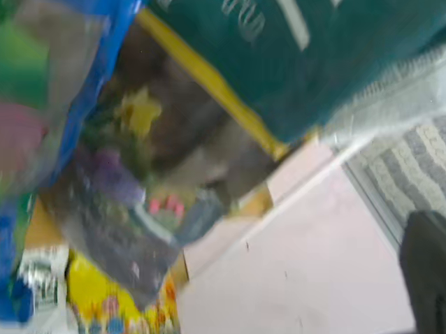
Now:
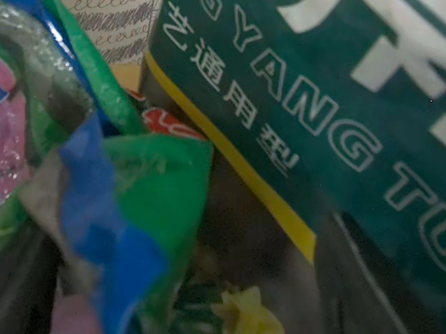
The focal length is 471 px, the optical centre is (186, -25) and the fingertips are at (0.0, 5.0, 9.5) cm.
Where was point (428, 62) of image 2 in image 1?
out of view
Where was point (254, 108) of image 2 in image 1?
out of view
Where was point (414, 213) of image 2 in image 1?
[236, 11]
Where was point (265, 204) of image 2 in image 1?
[154, 33]
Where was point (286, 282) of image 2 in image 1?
[165, 79]
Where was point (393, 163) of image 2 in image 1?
out of view
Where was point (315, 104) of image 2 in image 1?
out of view
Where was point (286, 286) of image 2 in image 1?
[165, 81]
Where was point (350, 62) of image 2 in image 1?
out of view
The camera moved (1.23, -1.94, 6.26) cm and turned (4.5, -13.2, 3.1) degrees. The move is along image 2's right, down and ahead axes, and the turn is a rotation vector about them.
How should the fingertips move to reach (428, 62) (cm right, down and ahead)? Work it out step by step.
Match in image 1: out of view, so can't triangulate
Estimated depth ≈ 7.6 cm
Right of the camera = (x - centre x) · depth / focal length = (428 - 186) · 7.6 / 471 = 3.9 cm
Down from the camera = (y - centre y) · depth / focal length = (62 - (-25)) · 7.6 / 471 = 1.4 cm
Offset = (right, down, depth) - fingertips = (3.9, 1.4, 7.6) - (0.0, 5.0, 9.5) = (3.9, -3.6, -1.9) cm
Between the fingers? no
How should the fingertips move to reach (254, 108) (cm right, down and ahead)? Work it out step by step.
Match in image 1: out of view, so can't triangulate
Estimated depth ≈ 11.1 cm
Right of the camera ≈ 1.6 cm
Down from the camera ≈ 2.9 cm
Offset = (right, down, depth) - fingertips = (1.6, 2.9, 11.1) - (0.0, 5.0, 9.5) = (1.6, -2.1, 1.6) cm
Between the fingers? no
